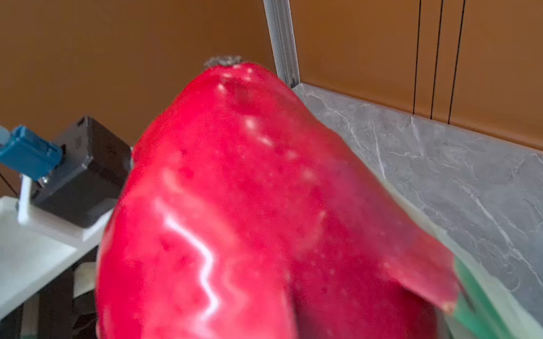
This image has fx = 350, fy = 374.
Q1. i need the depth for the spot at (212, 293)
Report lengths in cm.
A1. Roughly 6.2cm

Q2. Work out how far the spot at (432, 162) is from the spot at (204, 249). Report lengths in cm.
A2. Roughly 57.3cm

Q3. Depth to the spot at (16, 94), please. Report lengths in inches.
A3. Roughly 21.8in

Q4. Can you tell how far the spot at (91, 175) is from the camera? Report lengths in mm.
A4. Roughly 135mm

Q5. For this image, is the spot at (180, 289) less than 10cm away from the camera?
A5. Yep

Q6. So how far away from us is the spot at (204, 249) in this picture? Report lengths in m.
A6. Roughly 0.065m

